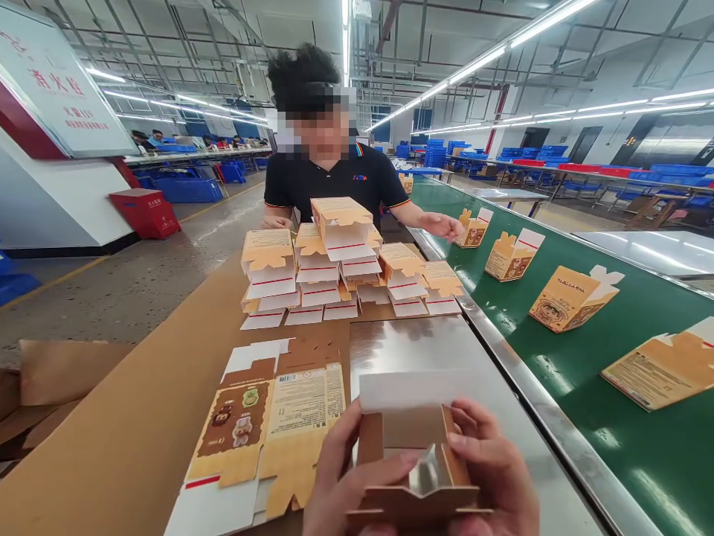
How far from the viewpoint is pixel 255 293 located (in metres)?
0.395

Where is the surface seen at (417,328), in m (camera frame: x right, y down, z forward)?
(0.124, 0.162, 0.458)

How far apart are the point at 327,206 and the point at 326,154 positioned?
0.471m

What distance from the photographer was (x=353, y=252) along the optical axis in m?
0.375

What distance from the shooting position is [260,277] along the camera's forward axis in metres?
0.430

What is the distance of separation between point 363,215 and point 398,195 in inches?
24.99

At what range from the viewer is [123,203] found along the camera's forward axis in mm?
2289

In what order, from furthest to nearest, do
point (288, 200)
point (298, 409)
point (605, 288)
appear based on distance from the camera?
point (288, 200), point (605, 288), point (298, 409)

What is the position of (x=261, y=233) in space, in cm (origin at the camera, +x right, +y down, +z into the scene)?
(-16.4, -8.0, 44.2)

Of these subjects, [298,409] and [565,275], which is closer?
[298,409]

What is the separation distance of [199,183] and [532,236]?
4479 mm

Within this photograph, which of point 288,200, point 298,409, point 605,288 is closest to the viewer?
point 298,409

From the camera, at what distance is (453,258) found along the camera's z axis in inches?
30.67

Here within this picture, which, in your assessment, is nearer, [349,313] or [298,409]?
[298,409]

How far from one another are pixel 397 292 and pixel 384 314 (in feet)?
0.239

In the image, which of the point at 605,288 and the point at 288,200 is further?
the point at 288,200

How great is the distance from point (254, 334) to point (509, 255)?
608mm

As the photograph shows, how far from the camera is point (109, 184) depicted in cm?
225.4

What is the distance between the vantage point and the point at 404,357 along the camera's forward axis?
0.393 metres

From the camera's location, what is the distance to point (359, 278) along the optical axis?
0.524 meters

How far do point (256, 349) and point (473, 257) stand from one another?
0.735 m

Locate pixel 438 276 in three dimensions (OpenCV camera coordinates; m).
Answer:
(0.188, 0.026, 0.506)

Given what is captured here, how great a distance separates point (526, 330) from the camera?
48.6 centimetres
